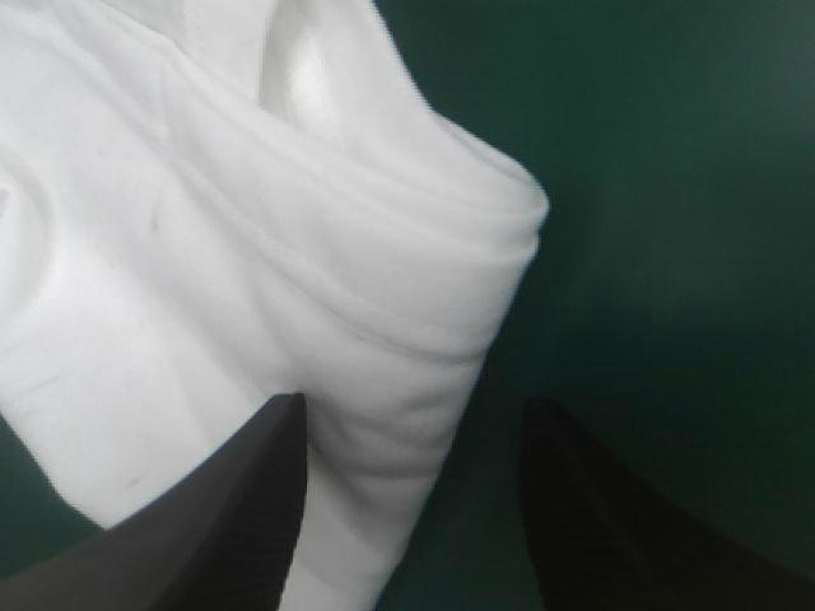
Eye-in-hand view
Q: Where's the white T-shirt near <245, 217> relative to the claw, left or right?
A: left
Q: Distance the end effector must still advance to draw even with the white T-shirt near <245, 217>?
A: 21 mm
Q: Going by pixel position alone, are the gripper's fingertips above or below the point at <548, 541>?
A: above
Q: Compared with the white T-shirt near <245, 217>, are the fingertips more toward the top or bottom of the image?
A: bottom
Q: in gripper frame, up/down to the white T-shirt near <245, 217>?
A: 39 mm up
